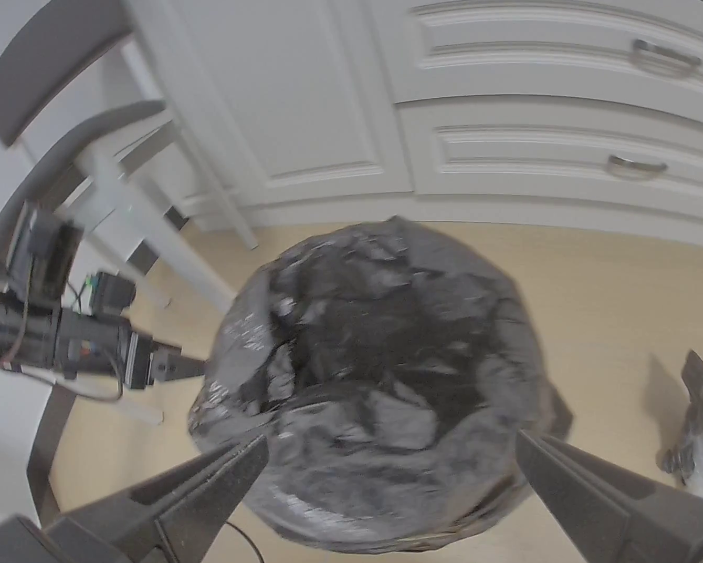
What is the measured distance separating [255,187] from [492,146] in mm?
540

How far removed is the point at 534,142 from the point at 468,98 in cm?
12.7

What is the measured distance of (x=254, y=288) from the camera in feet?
0.747

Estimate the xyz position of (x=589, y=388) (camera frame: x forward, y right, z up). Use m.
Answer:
(0.271, 0.325, -0.143)

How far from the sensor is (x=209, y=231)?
36.66 inches

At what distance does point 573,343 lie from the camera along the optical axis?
0.318 meters

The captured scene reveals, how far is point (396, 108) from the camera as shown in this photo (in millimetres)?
397

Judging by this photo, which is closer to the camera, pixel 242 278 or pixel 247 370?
pixel 247 370

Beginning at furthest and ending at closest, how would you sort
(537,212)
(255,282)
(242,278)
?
(242,278)
(537,212)
(255,282)

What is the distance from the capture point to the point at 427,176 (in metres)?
0.481

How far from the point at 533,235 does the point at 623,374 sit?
0.305 m

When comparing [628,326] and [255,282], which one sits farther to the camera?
[628,326]

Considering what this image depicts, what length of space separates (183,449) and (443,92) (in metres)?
0.753

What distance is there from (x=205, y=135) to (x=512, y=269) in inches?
28.30

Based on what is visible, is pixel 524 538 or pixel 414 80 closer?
pixel 524 538

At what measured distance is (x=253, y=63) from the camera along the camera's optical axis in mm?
399

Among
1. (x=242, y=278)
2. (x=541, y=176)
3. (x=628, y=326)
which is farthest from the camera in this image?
(x=242, y=278)

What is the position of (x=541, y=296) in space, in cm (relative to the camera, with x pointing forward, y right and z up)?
(38.4, 31.1, -2.1)

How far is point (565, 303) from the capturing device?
361mm

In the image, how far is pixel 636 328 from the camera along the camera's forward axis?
0.284m

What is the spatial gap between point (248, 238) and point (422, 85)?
1.833 ft

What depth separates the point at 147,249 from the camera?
94.3cm

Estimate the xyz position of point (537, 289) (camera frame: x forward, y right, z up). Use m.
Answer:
(0.394, 0.310, -0.010)
